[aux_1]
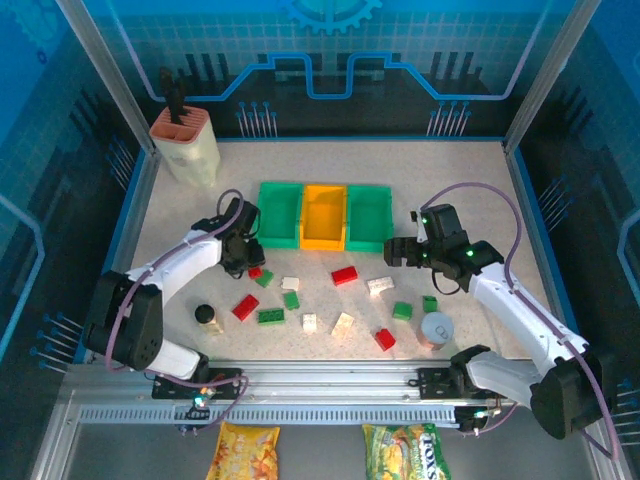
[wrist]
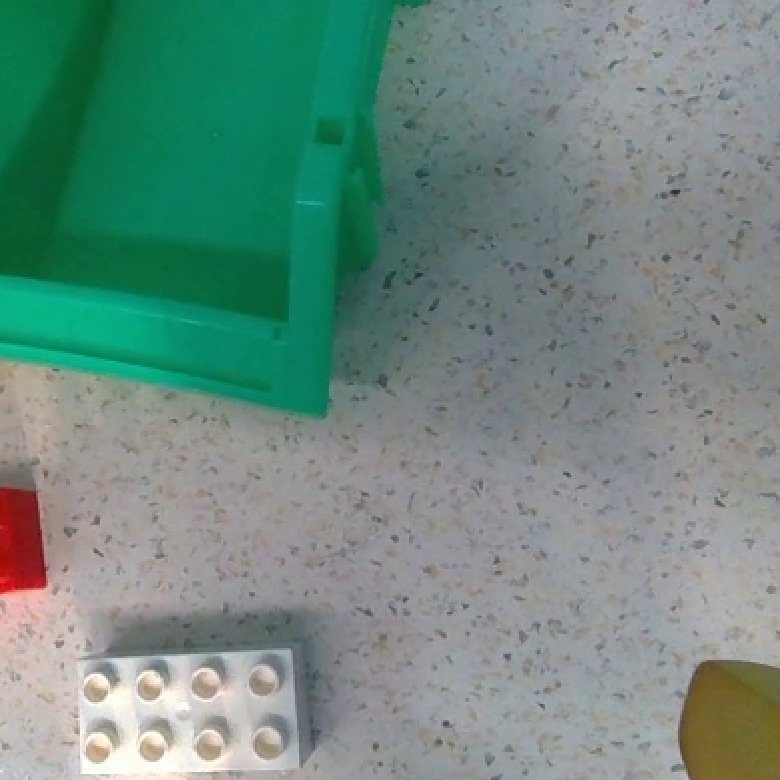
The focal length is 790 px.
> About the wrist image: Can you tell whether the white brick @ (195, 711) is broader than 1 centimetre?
yes
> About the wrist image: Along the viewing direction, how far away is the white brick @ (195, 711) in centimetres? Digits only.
21.5
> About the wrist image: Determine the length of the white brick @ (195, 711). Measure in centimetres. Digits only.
6.5
